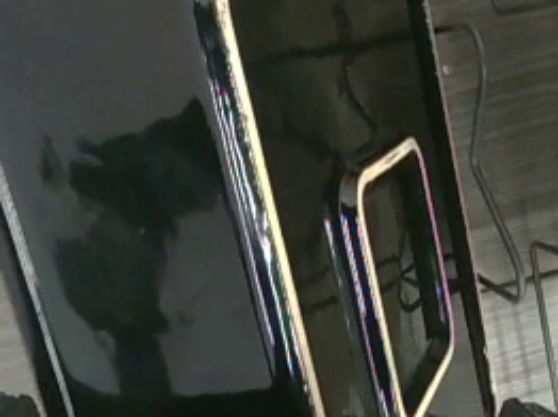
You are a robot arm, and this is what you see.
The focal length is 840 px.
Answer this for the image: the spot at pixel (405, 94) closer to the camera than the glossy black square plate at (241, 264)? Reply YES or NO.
NO

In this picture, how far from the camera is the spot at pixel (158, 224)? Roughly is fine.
12cm

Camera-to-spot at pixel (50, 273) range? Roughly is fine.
11cm

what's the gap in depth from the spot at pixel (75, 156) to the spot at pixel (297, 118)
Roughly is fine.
3cm

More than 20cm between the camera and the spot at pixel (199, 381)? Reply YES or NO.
NO

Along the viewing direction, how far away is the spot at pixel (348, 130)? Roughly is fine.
17cm

